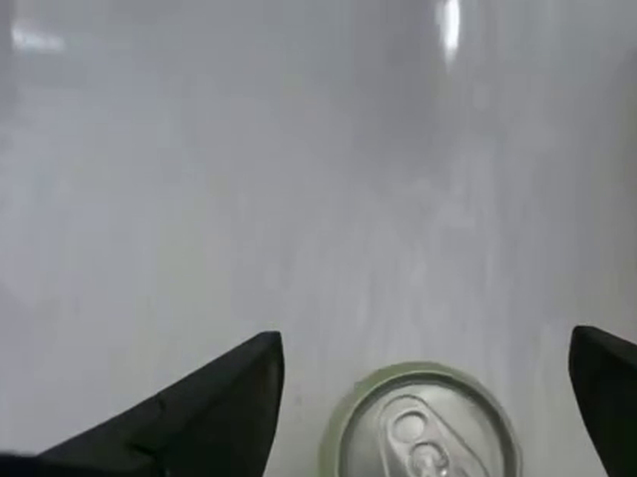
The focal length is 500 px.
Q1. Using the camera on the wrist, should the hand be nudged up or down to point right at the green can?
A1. down

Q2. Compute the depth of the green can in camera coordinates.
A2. about 15 cm

